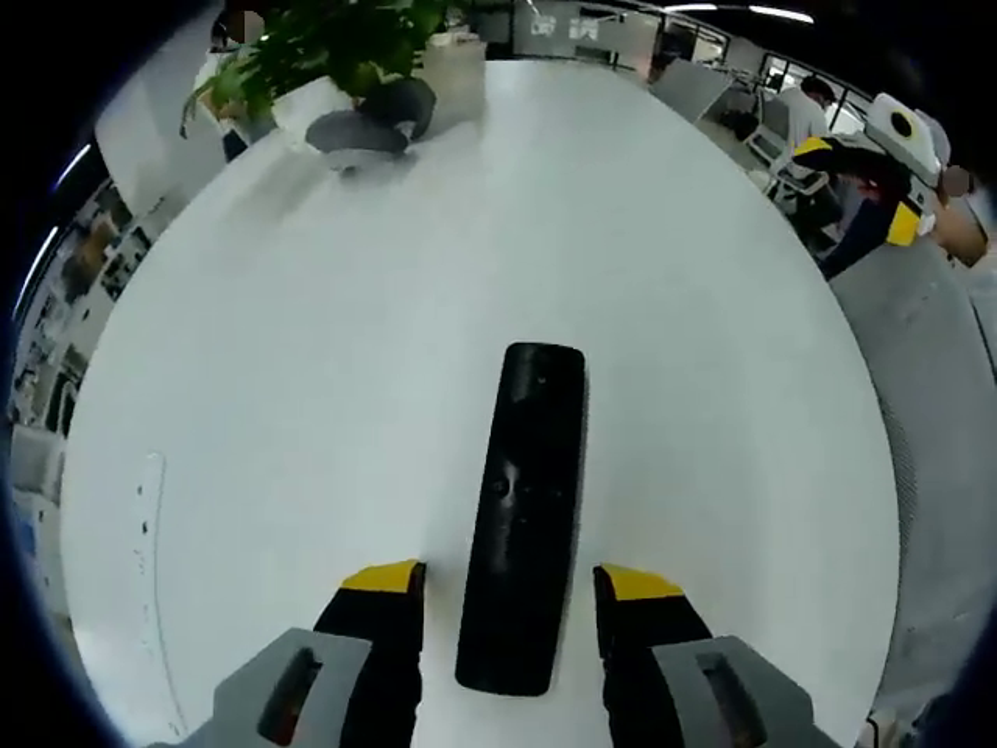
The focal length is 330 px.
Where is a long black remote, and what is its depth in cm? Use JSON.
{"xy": [525, 515], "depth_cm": 12.0}
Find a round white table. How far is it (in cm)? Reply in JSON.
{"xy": [281, 390], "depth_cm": 15.6}
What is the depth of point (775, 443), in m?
0.142
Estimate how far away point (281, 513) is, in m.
0.128
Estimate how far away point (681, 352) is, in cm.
16.4
